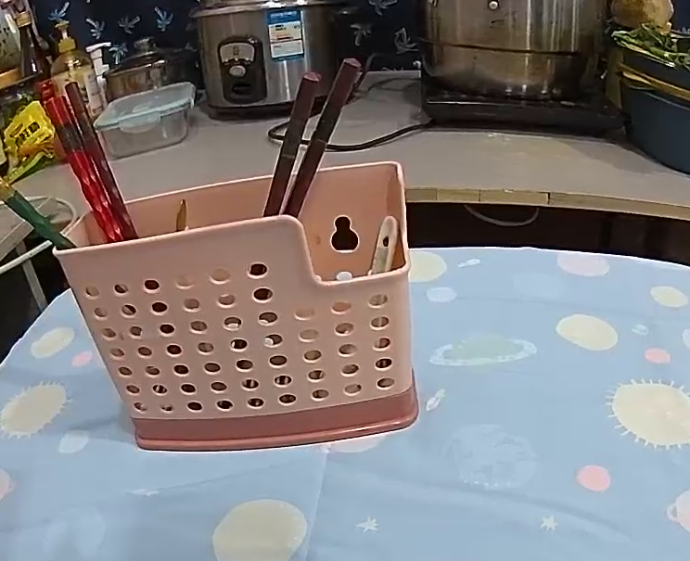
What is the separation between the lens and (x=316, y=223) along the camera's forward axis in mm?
334

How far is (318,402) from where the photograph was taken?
1.064 feet

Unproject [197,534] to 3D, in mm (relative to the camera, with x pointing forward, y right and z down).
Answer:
(282, -82, 134)

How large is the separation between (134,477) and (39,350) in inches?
8.57

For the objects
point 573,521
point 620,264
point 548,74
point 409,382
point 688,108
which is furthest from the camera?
point 548,74

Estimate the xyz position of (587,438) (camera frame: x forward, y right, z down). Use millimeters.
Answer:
(310, 144, 88)

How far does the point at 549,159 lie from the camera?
0.652m

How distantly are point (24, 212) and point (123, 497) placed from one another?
17.6 cm

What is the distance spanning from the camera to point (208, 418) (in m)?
0.330

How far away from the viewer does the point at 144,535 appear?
11.22 inches

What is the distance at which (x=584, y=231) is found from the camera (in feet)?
2.225

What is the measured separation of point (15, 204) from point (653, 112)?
67.6 centimetres

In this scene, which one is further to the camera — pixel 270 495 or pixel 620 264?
pixel 620 264

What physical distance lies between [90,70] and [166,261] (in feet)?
2.858

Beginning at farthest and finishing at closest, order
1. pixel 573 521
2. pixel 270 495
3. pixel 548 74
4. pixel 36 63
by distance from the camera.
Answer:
pixel 36 63 > pixel 548 74 > pixel 270 495 > pixel 573 521

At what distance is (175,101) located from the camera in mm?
800

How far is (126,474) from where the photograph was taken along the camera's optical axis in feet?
1.072

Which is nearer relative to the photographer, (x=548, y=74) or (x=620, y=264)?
(x=620, y=264)

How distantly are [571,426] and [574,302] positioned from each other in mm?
145

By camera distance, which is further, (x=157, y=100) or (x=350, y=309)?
(x=157, y=100)

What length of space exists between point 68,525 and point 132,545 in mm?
51

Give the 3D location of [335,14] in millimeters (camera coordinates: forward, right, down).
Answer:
(825, -18, -418)

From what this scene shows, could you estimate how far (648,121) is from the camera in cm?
64.8
